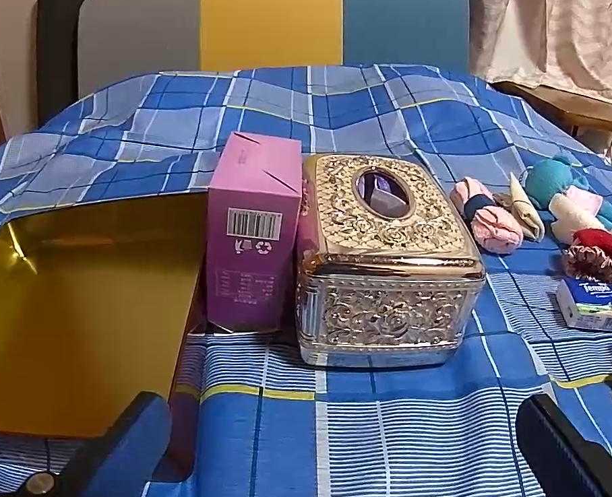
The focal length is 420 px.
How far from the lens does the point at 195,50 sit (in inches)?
38.99

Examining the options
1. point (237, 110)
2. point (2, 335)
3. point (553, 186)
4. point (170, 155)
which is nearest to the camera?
point (2, 335)

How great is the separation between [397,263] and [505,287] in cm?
19.3

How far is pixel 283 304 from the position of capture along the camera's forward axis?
0.30m

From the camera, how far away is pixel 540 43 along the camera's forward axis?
3.609ft

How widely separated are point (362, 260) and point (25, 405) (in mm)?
283

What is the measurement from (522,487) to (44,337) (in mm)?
402

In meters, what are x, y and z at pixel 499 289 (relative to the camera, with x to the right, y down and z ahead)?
(0.186, 0.039, 0.369)

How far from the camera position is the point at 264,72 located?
0.92 metres

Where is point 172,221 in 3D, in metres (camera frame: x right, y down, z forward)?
(-0.143, -0.029, 0.428)

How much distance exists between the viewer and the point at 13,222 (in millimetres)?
406

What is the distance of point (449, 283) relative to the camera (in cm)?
24.5

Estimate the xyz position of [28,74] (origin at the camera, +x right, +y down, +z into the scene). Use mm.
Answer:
(-1029, -647, 1174)

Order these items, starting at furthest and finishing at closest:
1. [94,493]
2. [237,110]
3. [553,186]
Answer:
[237,110] > [553,186] > [94,493]

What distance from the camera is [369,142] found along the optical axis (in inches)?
28.46

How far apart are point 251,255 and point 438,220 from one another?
0.13 meters

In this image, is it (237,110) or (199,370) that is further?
(237,110)

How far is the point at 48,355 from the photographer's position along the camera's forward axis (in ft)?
0.99

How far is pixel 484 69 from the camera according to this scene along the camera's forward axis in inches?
45.88

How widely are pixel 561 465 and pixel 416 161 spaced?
0.59 metres

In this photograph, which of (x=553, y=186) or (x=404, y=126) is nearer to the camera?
(x=553, y=186)

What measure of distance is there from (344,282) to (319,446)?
0.10 metres

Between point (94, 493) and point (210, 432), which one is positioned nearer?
point (94, 493)
